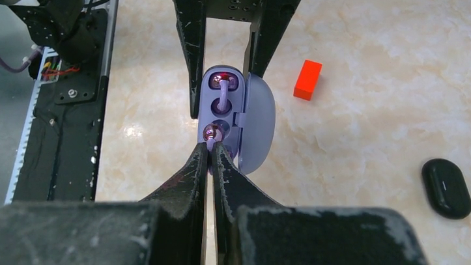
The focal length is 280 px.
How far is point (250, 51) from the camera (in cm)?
17.2
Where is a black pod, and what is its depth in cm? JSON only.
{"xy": [449, 200], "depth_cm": 30.4}
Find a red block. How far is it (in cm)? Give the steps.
Location: (307, 79)
Edge pixels: (301, 98), (313, 62)
Size in the image = √((313 − 301)² + (98 − 62)²) = 38 px
Physical size ≈ 5.4 cm
Distance = focal length × physical size / size in the image = 280 × 5.4 / 38 = 39.8 cm
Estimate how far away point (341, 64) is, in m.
0.420
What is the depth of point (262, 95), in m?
0.156
